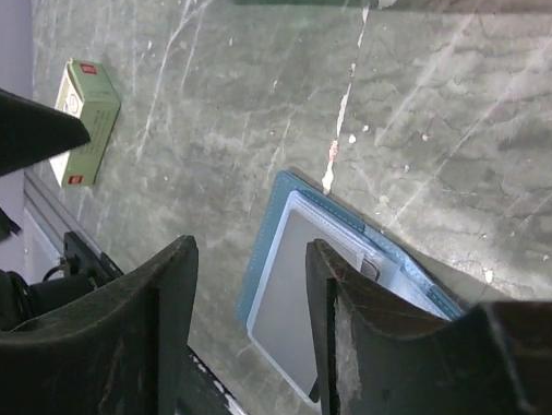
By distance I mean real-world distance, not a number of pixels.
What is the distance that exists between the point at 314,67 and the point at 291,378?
163 millimetres

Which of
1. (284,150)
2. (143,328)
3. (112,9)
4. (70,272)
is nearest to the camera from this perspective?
(143,328)

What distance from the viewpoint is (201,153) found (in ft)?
0.949

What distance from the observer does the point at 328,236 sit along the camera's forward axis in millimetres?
201

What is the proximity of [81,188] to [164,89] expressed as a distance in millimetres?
210

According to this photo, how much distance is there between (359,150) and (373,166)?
0.035ft

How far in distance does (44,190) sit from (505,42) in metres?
0.572

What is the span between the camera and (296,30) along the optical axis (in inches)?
8.47

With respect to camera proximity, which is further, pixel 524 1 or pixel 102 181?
pixel 102 181

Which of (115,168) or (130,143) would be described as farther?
(115,168)

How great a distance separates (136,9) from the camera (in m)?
0.330

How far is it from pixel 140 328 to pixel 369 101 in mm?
144

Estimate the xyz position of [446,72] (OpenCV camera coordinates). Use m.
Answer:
(0.066, -0.052, 0.164)

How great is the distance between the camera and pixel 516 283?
0.156 m

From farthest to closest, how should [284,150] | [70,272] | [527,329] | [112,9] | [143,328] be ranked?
[70,272] → [112,9] → [284,150] → [143,328] → [527,329]

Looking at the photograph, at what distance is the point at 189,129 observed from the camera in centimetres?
29.6

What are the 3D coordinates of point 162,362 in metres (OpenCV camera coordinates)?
(-0.027, 0.037, 0.103)

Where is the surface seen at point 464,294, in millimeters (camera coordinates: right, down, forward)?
(74, 34, 170)

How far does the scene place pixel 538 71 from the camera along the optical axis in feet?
0.466

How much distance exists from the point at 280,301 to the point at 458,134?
0.398 ft

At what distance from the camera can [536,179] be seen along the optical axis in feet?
0.483

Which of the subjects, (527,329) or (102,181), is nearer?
(527,329)

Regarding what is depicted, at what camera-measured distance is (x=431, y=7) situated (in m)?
0.165
